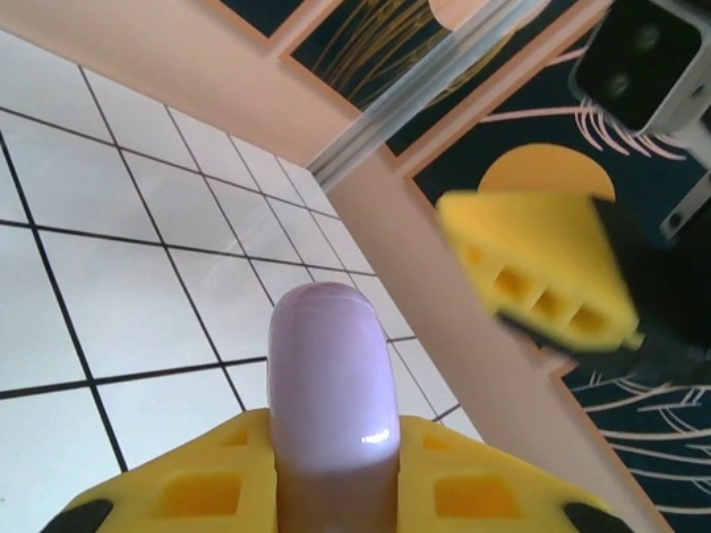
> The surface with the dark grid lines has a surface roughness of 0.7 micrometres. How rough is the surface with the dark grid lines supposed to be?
Its surface roughness is 0.7 micrometres.
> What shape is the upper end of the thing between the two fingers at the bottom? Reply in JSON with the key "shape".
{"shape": "rounded"}
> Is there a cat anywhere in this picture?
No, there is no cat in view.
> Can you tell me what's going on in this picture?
A gripper with yellow fingers holds a smooth lilac object near a white tiled surface, with another yellow-tipped gripper and dark decorated panels on the right.
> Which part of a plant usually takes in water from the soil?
The roots
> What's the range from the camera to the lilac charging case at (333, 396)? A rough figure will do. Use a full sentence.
Seen from the camera, the lilac charging case at (333, 396) lies at a depth of 7 cm.
